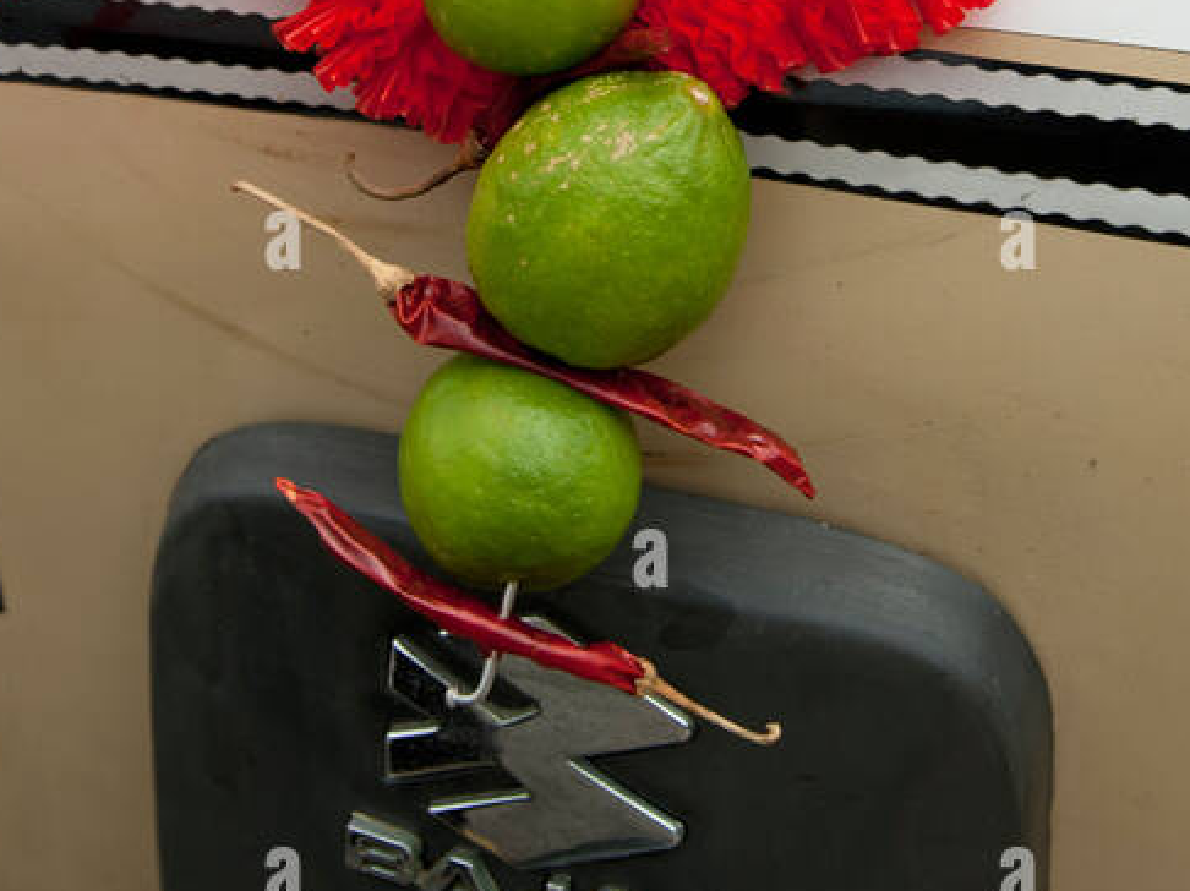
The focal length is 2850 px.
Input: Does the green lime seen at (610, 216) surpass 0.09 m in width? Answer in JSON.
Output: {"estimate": false}
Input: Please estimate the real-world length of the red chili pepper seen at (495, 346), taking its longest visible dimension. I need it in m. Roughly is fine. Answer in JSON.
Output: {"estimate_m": 0.11}
